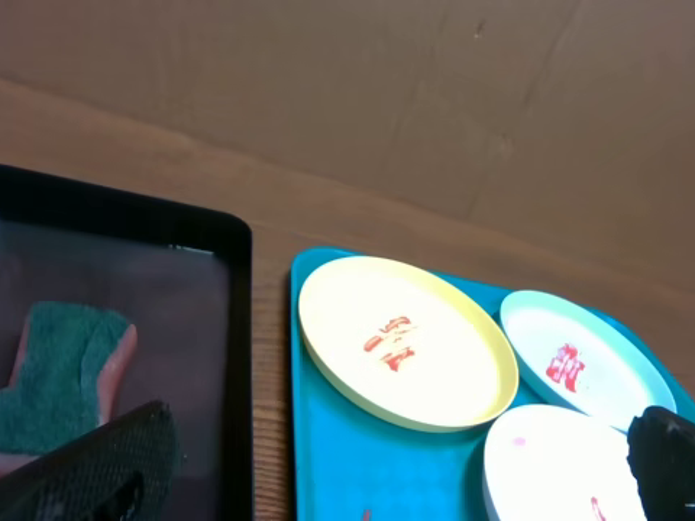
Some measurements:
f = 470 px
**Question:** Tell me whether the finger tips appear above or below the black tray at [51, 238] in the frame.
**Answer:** below

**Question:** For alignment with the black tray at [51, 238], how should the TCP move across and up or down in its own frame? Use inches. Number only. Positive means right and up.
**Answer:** [-9.6, -2.2]

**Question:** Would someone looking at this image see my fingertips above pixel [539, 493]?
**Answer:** yes

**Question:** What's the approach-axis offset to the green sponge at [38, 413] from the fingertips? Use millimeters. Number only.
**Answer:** 87

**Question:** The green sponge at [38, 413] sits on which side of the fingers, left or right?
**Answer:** left

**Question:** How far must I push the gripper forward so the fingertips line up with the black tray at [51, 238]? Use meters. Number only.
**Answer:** 0.225

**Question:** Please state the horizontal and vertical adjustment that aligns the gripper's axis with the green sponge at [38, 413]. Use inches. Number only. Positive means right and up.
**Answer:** [-6.5, -3.2]

